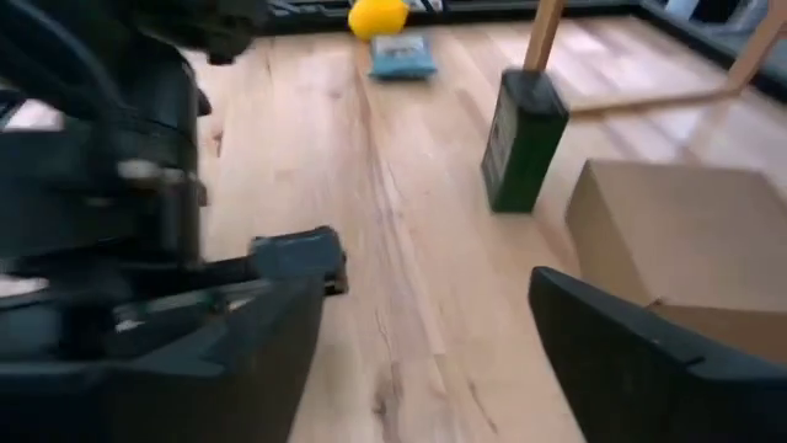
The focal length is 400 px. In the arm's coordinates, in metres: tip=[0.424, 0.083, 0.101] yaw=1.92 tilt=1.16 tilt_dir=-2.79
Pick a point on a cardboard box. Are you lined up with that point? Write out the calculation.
Cardboard box: at (676, 234)
Going straight down, the gripper lands at: (421, 431)
Gap right in the picture ≈ 0.131 m
Gap up in the picture ≈ 0.075 m
Picture right, in the arm's axes = (cos(yaw), sin(yaw)) = (cos(1.92), sin(1.92)) = (-0.342, 0.940)
Picture up, in the arm's axes = (-sin(yaw), cos(yaw)) = (-0.940, -0.342)
Move = gap right × picture right + gap up × picture up = 0.131 × (-0.342, 0.940) + 0.075 × (-0.940, -0.342) = (-0.115, 0.097) m
Goal = tip + move = (0.424, 0.083) + (-0.115, 0.097) = (0.309, 0.180) m
Distance to move = √((-0.115)² + 0.097²) = 0.150 m
Lined up (within 0.02 m)? 0.150 ≥ 0.02, so no
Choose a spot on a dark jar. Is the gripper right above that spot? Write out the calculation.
Dark jar: at (523, 140)
Going straight down, the gripper lands at: (421, 431)
Gap right in the picture ≈ 0.066 m
Gap up in the picture ≈ 0.139 m
Picture right, in the arm's axes = (cos(yaw), sin(yaw)) = (cos(1.92), sin(1.92)) = (-0.342, 0.940)
Picture up, in the arm's axes = (-sin(yaw), cos(yaw)) = (-0.940, -0.342)
Move = gap right × picture right + gap up × picture up = 0.066 × (-0.342, 0.940) + 0.139 × (-0.940, -0.342) = (-0.153, 0.015) m
Goal = tip + move = (0.424, 0.083) + (-0.153, 0.015) = (0.271, 0.098) m
Distance to move = √((-0.153)² + 0.015²) = 0.154 m
Lined up (within 0.02 m)? 0.154 ≥ 0.02, so no
